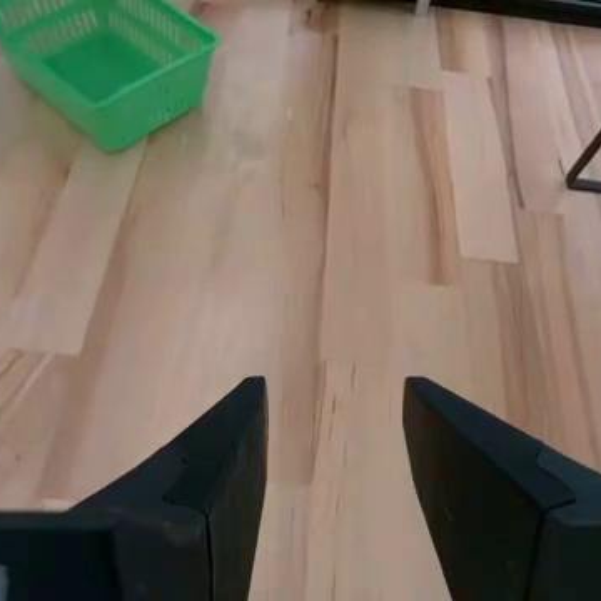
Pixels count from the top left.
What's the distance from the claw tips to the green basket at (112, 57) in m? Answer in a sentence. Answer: It's 0.438 m.
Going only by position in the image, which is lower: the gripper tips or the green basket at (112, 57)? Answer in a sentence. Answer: In the image, the gripper tips appear lower than the green basket at (112, 57).
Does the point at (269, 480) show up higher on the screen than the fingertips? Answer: No.
